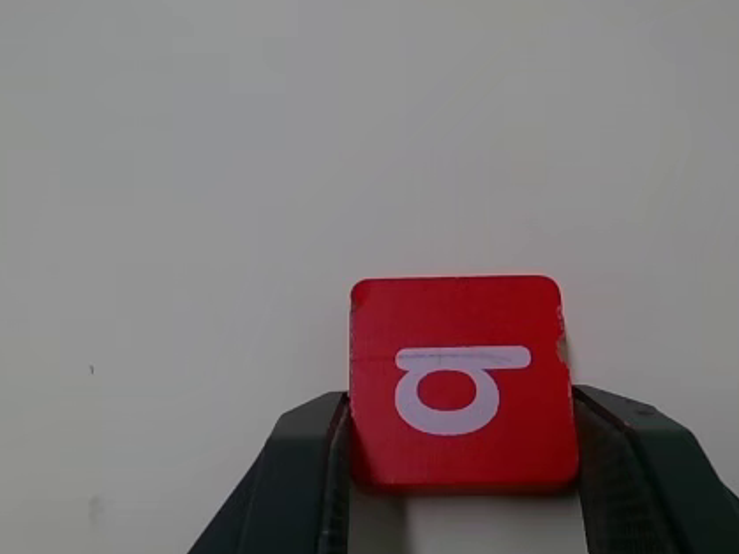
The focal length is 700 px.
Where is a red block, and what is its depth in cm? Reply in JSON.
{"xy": [462, 408], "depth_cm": 9.6}
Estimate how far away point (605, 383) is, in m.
0.114
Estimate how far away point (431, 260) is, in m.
0.122
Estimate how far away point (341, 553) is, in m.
0.077
